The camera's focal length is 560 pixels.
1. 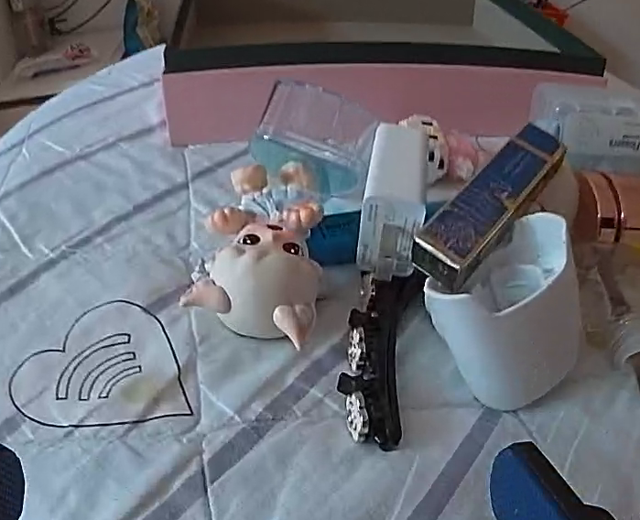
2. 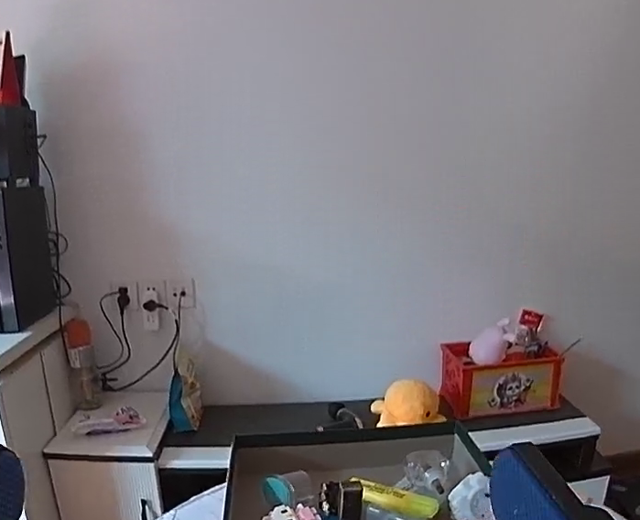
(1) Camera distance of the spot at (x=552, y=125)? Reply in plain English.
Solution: The camera is separated from the spot at (x=552, y=125) by 1.654m.
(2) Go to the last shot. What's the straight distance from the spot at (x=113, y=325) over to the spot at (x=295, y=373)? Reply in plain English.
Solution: Taking depth into account, the spot at (x=113, y=325) and the spot at (x=295, y=373) are 0.565m apart.
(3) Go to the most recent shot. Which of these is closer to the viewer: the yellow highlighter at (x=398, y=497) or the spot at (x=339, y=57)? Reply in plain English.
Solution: For the yellow highlighter at (x=398, y=497) versus the spot at (x=339, y=57), closer to the camera is the yellow highlighter at (x=398, y=497).
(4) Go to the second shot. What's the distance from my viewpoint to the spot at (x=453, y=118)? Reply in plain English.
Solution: The distance between the camera and the spot at (x=453, y=118) comes out to 1.626m.
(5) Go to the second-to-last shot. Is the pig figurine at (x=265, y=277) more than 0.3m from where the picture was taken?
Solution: no
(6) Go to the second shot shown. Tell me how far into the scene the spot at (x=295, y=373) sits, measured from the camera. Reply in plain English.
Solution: The estimated depth of the spot at (x=295, y=373) from the camera is 1.675m.
